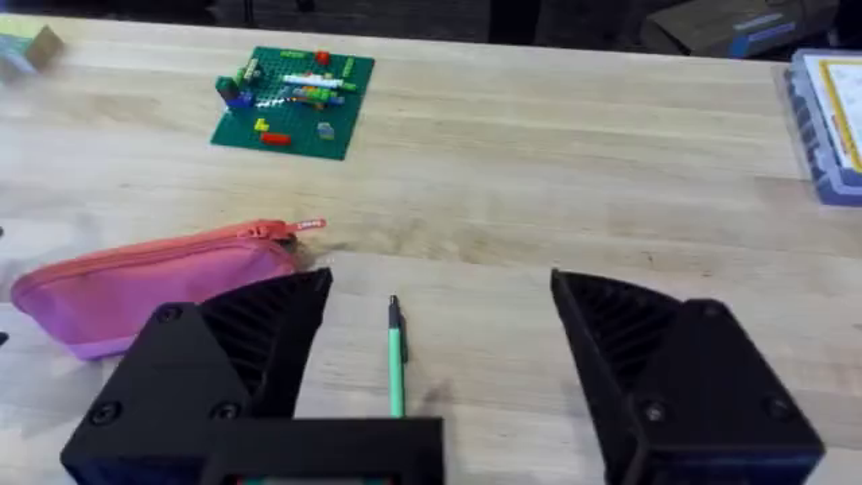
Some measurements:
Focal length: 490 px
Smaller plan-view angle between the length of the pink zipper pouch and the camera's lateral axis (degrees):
16
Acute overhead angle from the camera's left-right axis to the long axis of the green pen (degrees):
88
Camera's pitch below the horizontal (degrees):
63
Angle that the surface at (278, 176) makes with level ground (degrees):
0
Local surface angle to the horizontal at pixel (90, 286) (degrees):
59
